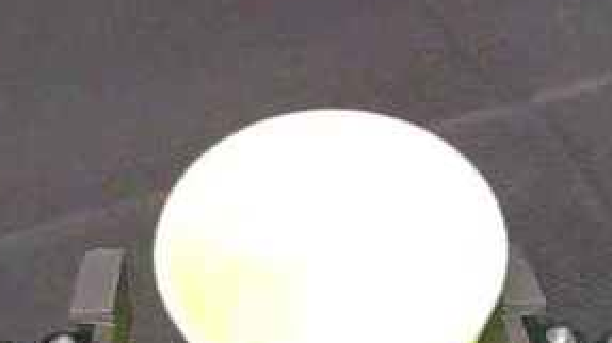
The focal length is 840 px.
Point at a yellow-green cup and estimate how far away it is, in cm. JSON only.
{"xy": [320, 218], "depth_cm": 19.2}
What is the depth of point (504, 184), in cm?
26.4
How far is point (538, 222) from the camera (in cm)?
25.1
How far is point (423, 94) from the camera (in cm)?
29.5
